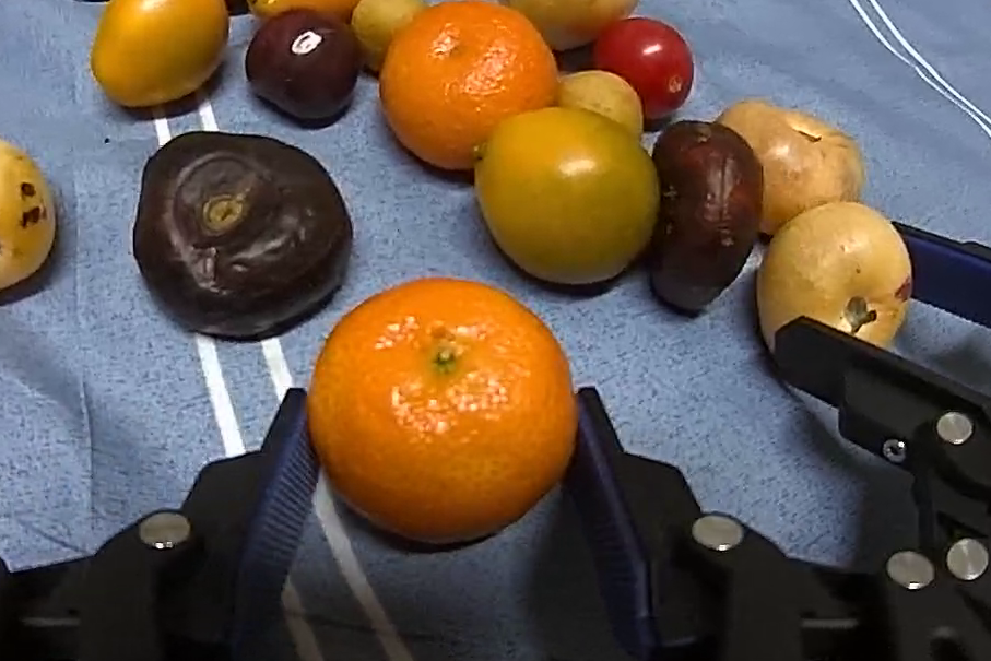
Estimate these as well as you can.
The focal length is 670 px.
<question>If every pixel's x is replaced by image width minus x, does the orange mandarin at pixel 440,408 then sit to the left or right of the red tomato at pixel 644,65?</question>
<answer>right</answer>
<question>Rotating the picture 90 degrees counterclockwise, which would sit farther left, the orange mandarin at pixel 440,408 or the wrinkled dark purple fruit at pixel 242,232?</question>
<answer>the wrinkled dark purple fruit</answer>
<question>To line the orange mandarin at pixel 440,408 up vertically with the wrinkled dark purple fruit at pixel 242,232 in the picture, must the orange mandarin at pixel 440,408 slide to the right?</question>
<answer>no</answer>
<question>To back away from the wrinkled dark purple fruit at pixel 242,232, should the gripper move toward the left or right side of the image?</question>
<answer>right</answer>
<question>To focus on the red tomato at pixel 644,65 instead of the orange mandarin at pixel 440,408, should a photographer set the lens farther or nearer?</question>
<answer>farther</answer>
